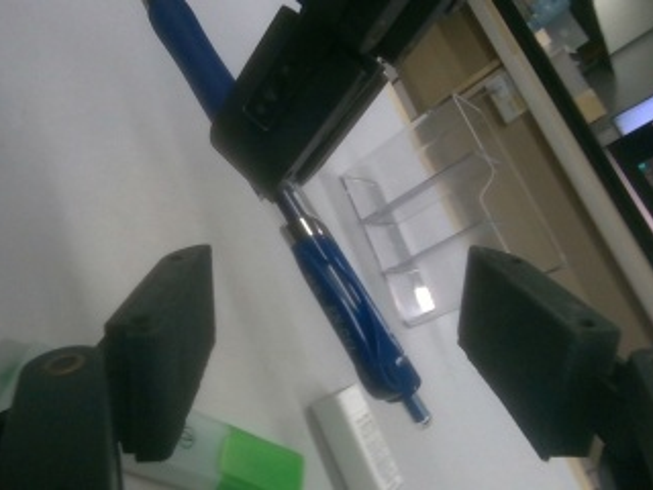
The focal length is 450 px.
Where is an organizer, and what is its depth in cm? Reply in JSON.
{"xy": [439, 199], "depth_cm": 29.1}
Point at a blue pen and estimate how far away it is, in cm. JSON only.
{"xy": [388, 376], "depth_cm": 11.2}
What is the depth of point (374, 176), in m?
0.32
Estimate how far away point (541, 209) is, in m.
1.54
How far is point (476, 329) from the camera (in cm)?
9.6
